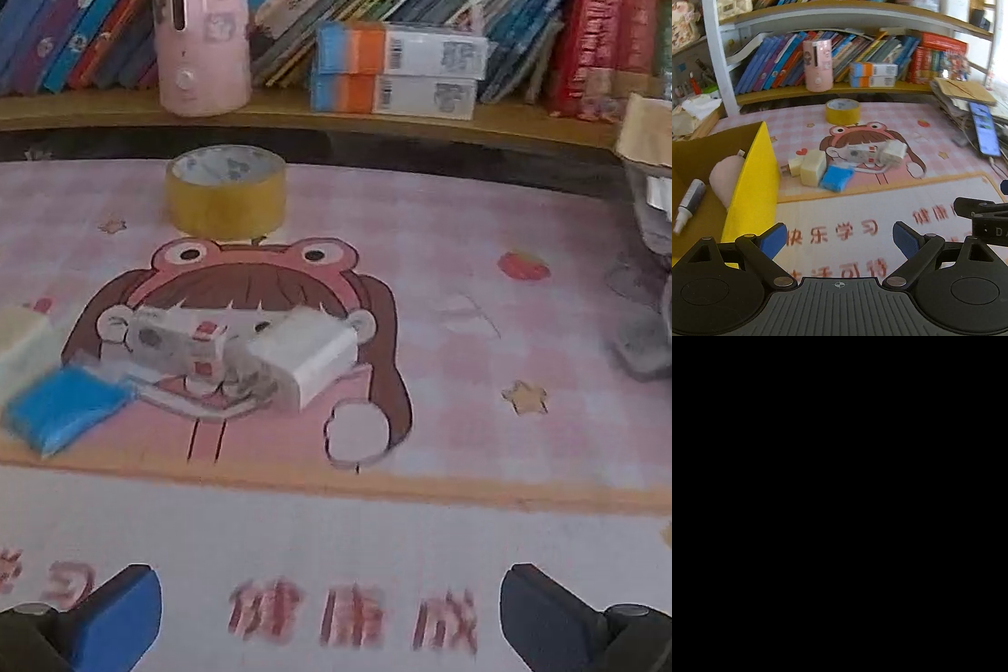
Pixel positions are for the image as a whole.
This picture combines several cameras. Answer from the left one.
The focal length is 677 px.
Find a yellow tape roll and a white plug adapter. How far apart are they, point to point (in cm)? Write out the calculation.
Yellow tape roll: at (228, 193), depth ≈ 44.7 cm
White plug adapter: at (305, 355), depth ≈ 33.6 cm
Offset across the image ≈ 13.7 cm
Depth offset = 44.7 - 33.6 = 11.1 cm
Total distance = sqrt(offset across the image^2 + depth offset^2) = sqrt(13.7^2 + 11.1^2) = 17.6 cm
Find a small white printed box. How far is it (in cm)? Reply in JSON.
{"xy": [177, 347], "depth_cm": 35.0}
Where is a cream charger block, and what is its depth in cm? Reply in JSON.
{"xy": [5, 352], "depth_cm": 31.8}
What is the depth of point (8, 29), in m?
0.571
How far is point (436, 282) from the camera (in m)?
0.432
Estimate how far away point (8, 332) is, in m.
0.328
